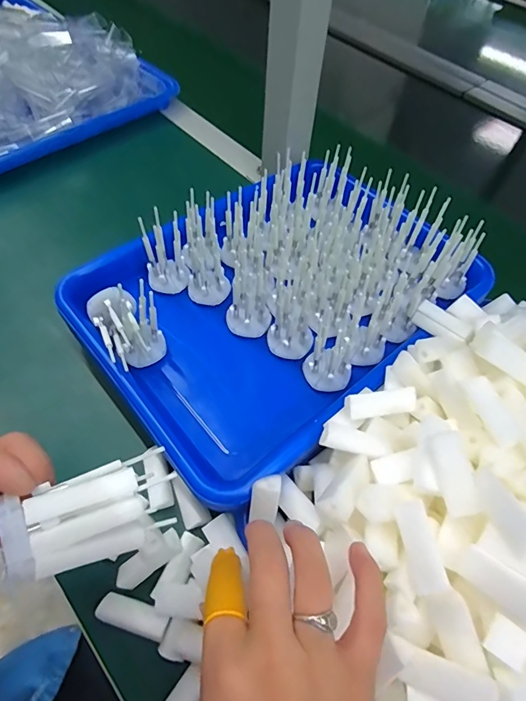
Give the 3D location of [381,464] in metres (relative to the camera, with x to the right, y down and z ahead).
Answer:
(0.075, 0.071, 0.263)

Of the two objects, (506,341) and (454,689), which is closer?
(454,689)

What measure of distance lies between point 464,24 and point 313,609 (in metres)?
1.64

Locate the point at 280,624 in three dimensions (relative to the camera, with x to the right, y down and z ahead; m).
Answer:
(0.008, 0.120, 0.184)

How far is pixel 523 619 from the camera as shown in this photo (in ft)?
0.67

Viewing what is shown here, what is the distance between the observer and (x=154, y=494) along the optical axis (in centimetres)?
32.0

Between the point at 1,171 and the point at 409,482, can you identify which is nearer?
the point at 409,482

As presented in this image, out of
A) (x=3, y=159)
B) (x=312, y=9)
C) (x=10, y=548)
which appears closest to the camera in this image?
(x=10, y=548)

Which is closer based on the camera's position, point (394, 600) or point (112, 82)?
point (394, 600)

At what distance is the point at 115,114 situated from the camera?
0.59 metres

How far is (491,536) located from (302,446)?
12.0 centimetres

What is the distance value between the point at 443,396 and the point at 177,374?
0.670 ft

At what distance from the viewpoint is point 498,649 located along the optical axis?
205 millimetres

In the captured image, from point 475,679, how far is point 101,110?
692 millimetres

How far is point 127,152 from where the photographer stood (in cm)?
59.5

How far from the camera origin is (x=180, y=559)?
0.29 meters

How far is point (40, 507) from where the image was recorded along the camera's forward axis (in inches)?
6.79

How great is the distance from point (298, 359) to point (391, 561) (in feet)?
0.55

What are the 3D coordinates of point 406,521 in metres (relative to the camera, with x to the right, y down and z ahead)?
(0.079, 0.095, 0.232)

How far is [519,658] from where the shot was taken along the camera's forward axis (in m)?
0.20

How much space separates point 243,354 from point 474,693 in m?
0.26

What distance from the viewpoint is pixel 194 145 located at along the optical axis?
62.0 cm

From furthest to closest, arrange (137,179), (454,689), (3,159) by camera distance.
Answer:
(137,179)
(3,159)
(454,689)
